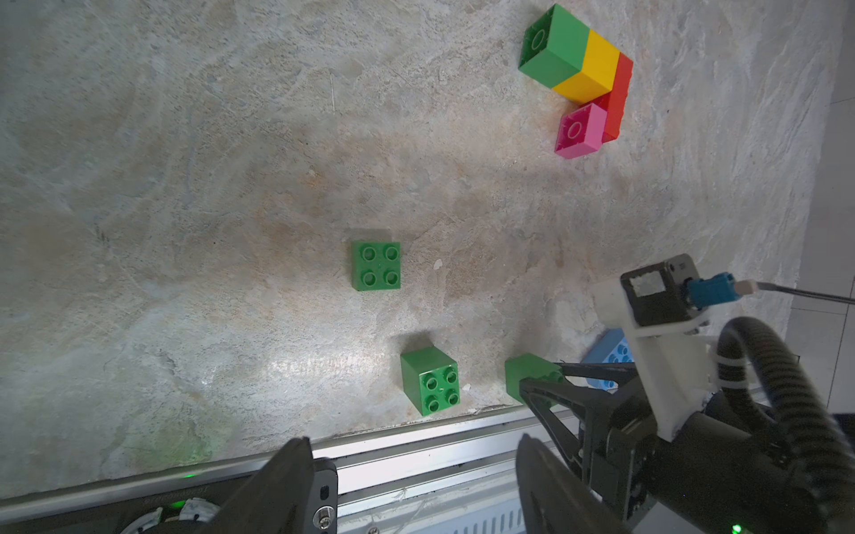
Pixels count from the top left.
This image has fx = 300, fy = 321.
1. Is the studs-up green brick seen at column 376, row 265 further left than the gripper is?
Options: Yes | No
Yes
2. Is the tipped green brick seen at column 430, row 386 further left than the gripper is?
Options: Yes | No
No
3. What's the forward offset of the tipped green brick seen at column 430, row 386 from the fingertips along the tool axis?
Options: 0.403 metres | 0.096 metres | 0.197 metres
0.096 metres
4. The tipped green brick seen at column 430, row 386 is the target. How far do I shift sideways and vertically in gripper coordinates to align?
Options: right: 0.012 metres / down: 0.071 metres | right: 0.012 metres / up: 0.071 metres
right: 0.012 metres / down: 0.071 metres
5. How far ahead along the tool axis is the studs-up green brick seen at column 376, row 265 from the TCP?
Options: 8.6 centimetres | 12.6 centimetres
12.6 centimetres
